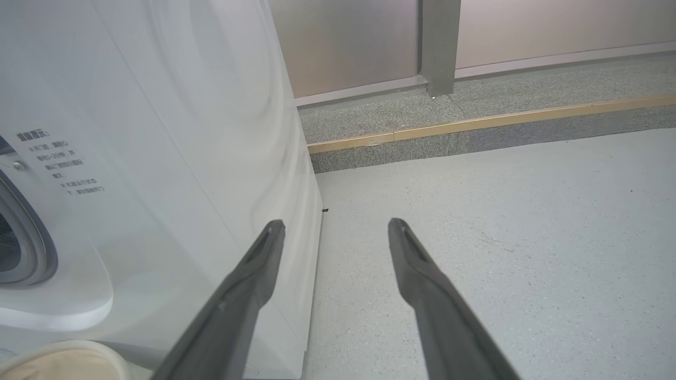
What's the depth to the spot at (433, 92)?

approximately 100.3 cm

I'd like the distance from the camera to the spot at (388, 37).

approximately 95.7 cm

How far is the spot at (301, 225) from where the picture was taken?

approximately 54.3 cm

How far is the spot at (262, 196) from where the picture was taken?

approximately 36.2 cm

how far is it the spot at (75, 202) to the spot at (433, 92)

approximately 107.3 cm

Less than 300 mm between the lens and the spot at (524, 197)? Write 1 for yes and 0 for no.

0

